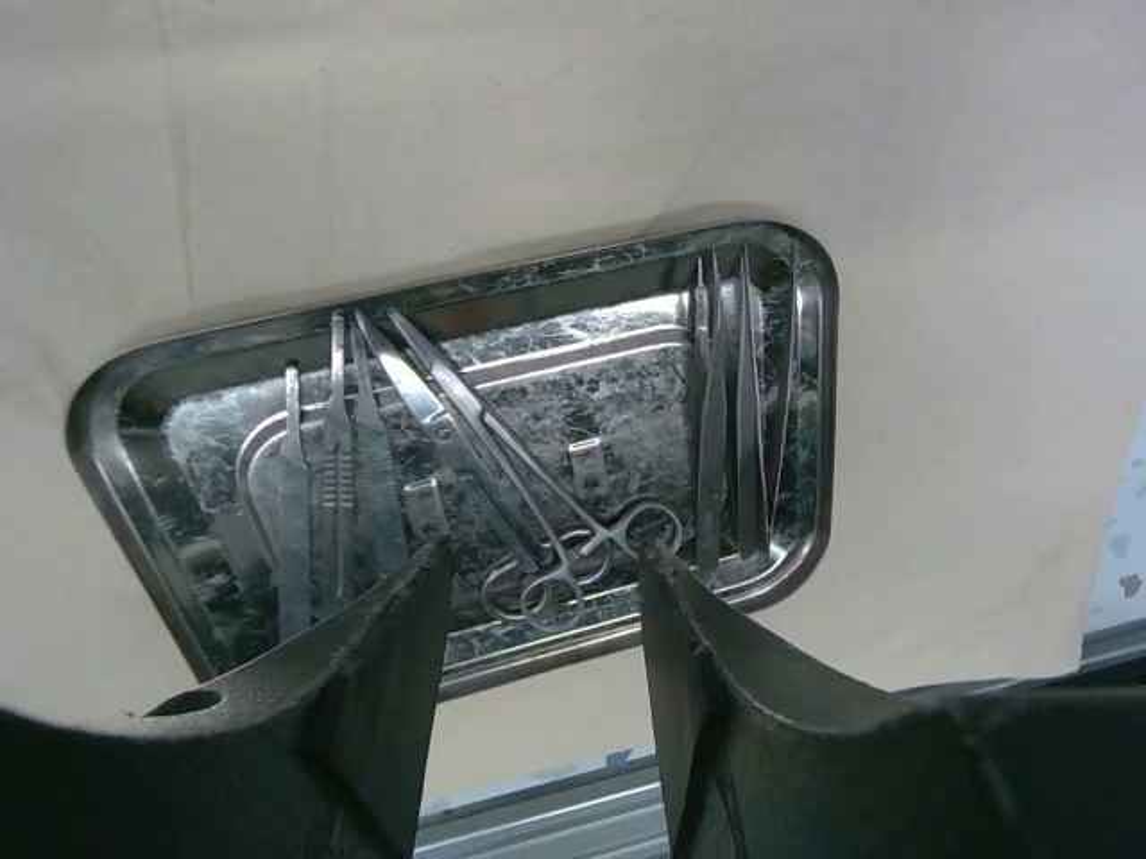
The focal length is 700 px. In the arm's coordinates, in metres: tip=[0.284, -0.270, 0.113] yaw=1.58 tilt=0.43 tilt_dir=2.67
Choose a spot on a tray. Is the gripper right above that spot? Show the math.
Tray: at (575, 344)
Going straight down, the gripper lands at: (495, 383)
Error right in the image ≈ 0.027 m
Error up in the image ≈ 0.012 m
Image right, in the arm's axes = (cos(yaw), sin(yaw)) = (cos(1.58), sin(1.58)) = (-0.009, 1.000)
Image up, in the arm's axes = (-sin(yaw), cos(yaw)) = (-1.000, -0.009)
Move = error right * image right + error up * image up = 0.027 * (-0.009, 1.000) + 0.012 * (-1.000, -0.009) = (-0.012, 0.027) m
New position = tip + move = (0.284, -0.270) + (-0.012, 0.027) = (0.272, -0.243) m
Distance to move = sqrt((-0.012)^2 + 0.027^2) = 0.030 m
Lined up (within 0.02 m)? 0.030 >= 0.02, so no
